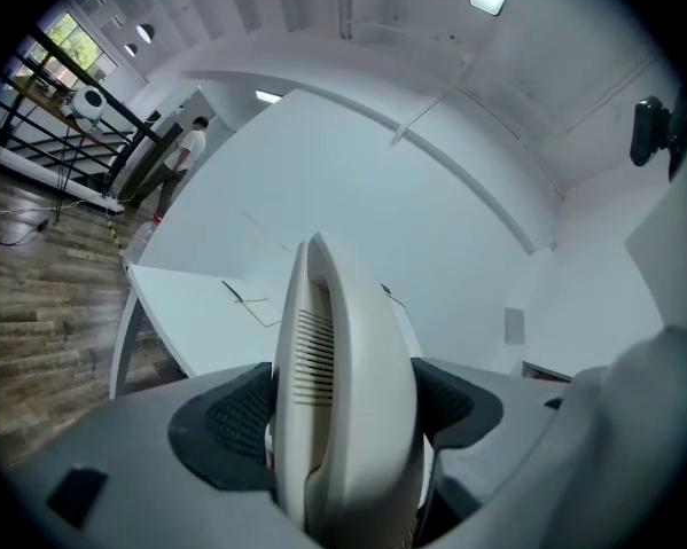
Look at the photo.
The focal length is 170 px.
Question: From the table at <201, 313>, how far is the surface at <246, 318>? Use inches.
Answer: 7.6 inches

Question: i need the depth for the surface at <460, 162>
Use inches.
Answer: 35.7 inches

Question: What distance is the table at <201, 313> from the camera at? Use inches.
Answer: 16.1 inches

